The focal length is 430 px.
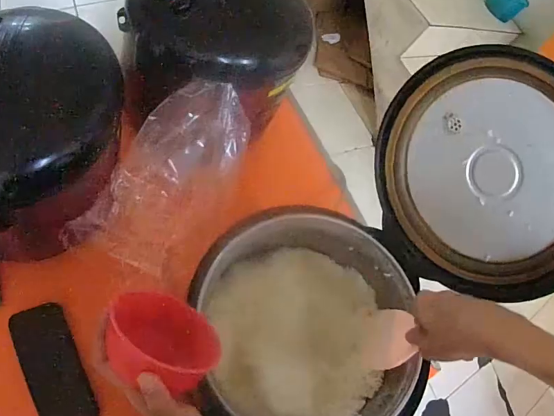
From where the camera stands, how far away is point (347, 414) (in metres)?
0.393

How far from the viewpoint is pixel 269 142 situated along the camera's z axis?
22.98 inches

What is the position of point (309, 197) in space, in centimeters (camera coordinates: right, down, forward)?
(4.7, -1.6, 62.9)

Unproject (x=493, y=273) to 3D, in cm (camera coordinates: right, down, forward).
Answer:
(23.7, 7.1, 42.1)

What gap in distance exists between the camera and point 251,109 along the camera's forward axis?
539 millimetres

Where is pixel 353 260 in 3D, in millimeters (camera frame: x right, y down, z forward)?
(86, 59, 470)

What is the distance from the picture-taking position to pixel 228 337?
402 millimetres

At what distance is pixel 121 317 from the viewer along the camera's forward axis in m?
0.333

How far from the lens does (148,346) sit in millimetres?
318

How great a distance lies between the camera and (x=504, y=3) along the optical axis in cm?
184.1

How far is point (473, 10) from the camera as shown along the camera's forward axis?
1.860 metres

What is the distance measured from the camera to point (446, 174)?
42.0 cm
